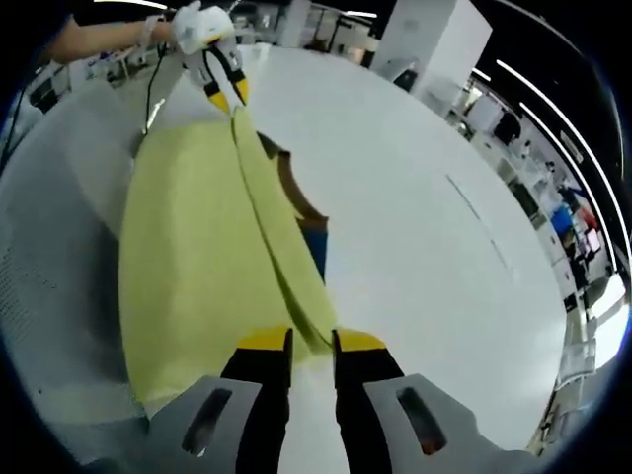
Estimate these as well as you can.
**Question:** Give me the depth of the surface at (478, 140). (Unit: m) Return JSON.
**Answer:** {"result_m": 1.478}

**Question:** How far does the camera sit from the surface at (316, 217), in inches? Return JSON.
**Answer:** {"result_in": 8.6}

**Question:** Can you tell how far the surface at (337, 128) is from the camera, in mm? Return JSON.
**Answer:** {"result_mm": 359}

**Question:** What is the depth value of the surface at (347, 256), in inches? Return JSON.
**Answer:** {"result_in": 8.1}

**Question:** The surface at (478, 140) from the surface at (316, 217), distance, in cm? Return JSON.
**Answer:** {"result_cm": 234.0}

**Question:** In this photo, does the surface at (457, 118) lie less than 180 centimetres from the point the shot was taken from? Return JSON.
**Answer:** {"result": false}

